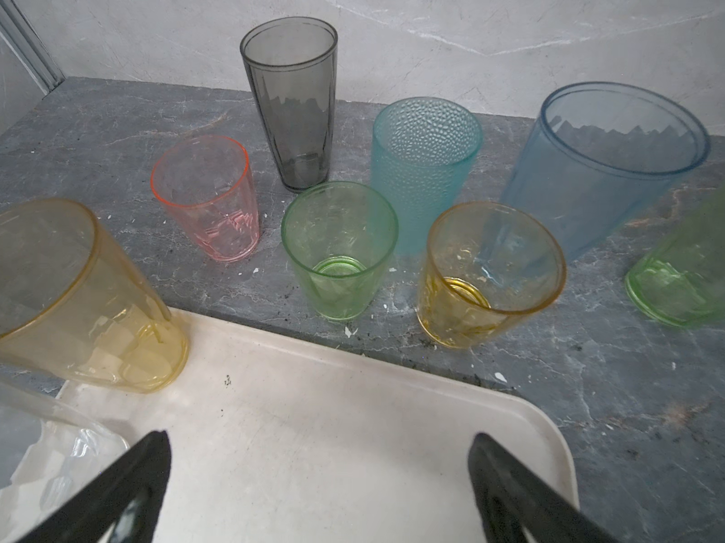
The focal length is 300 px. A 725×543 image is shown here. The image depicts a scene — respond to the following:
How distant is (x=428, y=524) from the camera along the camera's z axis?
0.207 m

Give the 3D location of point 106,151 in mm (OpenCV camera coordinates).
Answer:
(-359, -157, 381)

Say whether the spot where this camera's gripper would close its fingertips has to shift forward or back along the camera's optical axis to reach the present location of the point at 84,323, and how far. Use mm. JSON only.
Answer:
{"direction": "forward", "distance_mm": 42}

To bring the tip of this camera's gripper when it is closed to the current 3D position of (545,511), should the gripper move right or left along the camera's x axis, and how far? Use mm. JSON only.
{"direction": "right", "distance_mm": 50}

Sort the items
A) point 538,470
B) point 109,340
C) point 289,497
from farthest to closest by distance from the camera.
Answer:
point 538,470
point 289,497
point 109,340

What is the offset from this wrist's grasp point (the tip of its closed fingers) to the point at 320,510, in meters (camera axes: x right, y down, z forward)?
(-0.017, 0.100, 0.110)

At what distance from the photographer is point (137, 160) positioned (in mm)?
373

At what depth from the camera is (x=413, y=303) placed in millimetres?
291

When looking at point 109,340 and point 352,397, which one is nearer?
point 109,340

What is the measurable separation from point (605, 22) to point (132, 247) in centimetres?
56.8

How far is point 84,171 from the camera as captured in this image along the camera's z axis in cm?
36.0

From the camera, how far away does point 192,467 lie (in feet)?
0.686

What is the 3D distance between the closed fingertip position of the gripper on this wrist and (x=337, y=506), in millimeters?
150

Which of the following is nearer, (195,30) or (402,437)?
(402,437)

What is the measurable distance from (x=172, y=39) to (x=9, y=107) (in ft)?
1.090

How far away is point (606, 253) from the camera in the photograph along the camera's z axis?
331 mm

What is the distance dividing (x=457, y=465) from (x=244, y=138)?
417mm

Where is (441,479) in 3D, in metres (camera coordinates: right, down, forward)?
(0.053, 0.135, 0.220)

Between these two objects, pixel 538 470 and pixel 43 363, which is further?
pixel 538 470

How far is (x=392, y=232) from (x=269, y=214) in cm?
17.5

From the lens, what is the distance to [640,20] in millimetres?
369

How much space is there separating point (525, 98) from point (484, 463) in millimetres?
473

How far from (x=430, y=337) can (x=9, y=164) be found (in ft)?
1.939

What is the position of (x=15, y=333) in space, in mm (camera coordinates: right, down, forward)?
(-147, 25, 110)

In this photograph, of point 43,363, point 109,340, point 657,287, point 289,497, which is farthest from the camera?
point 657,287

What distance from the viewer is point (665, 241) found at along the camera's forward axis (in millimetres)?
275

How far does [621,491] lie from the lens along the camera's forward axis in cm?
23.0
